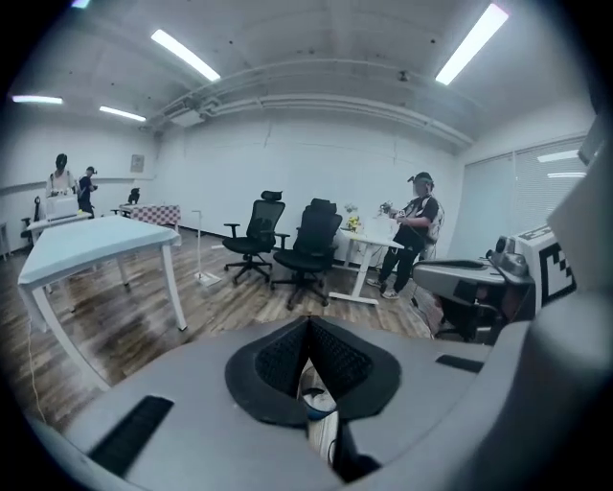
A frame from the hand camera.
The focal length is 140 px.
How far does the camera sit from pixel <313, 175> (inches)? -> 97.7 in or so.
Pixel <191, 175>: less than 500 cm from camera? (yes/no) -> Yes.
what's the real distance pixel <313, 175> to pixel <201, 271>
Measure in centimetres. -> It comes to 235.6 cm.
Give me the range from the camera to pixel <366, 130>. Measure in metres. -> 2.112 m or so.
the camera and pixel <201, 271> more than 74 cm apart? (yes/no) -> Yes.
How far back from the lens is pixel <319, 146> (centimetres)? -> Pixel <319, 146> sits about 234.2 cm away.
